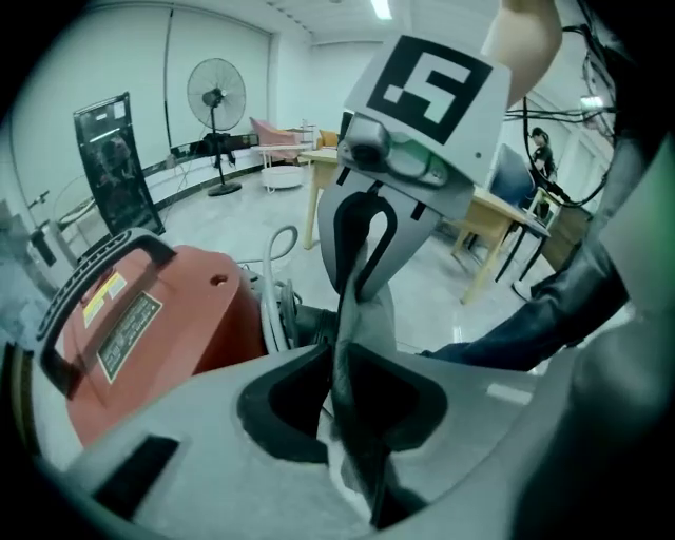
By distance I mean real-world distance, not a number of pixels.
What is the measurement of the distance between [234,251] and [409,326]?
0.917 meters

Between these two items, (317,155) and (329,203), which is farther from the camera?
(317,155)

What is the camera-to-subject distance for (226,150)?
163.5 centimetres

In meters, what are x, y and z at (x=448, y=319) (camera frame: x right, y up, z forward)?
(0.474, -0.229, 0.583)

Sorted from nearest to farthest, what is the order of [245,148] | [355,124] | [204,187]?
[355,124]
[204,187]
[245,148]

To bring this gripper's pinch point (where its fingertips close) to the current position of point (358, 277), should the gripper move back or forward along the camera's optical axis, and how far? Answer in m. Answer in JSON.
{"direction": "forward", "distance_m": 0.035}

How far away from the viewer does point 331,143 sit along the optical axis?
8.619 ft

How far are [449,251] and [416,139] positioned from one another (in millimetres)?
1168

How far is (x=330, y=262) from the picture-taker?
146mm

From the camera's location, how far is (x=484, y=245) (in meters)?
1.080

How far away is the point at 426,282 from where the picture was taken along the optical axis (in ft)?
2.420

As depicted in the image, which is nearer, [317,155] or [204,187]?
[317,155]

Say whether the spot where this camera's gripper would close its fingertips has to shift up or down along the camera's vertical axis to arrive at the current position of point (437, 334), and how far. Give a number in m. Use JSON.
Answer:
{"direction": "down", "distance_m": 0.215}

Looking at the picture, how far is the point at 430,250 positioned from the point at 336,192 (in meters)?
1.032

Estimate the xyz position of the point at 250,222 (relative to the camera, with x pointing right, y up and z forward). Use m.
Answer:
(-0.616, 0.309, 1.021)

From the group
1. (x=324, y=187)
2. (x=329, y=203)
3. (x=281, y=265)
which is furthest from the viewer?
(x=281, y=265)

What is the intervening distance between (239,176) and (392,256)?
2819 mm

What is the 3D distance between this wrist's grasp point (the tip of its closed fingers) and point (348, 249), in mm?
81

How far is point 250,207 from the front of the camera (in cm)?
120.1

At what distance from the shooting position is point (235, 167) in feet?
6.297

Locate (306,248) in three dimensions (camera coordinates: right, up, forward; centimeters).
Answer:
(-17.0, 9.4, 84.3)

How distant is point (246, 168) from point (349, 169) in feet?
9.425

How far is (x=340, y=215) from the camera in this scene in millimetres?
134

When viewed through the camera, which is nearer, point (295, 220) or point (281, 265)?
point (281, 265)

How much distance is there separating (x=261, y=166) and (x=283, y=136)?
76.4 centimetres

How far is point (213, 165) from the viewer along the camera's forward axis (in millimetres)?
1586

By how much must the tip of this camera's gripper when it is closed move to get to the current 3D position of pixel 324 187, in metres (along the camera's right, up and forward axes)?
(-0.063, 0.373, 0.498)
